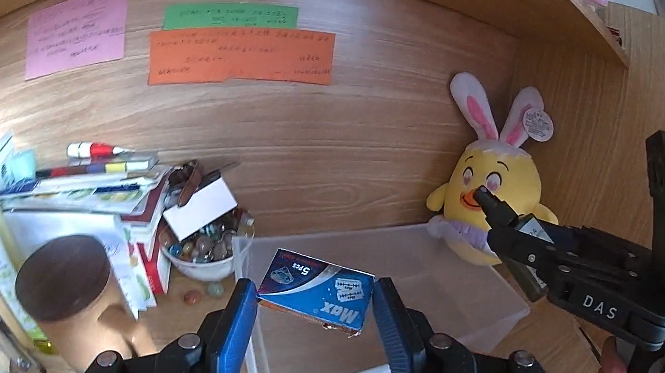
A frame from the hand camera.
1. Okay, and how long is the razor-blade box? (Unit: centimetres) Tell me briefly.
The estimate for the length of the razor-blade box is 4.5 centimetres.
2. What's the distance from my viewpoint to the razor-blade box? (Unit: centimetres) Tell me briefly.
The camera is separated from the razor-blade box by 11.4 centimetres.
